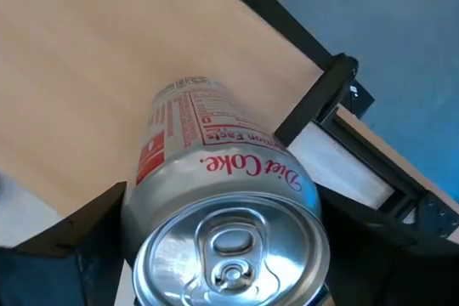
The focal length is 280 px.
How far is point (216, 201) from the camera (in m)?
0.07
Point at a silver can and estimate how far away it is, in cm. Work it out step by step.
Position in the image: (225, 246)
Edge pixels: (126, 191), (315, 190)
Apparent size = √((315 − 126)² + (191 − 190)²) = 189 px
Physical size ≈ 5.6 cm
Depth = focal length × physical size ÷ apparent size = 280 × 5.6 ÷ 189 = 8.3 cm
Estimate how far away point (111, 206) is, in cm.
8.3
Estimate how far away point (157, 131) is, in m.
0.10
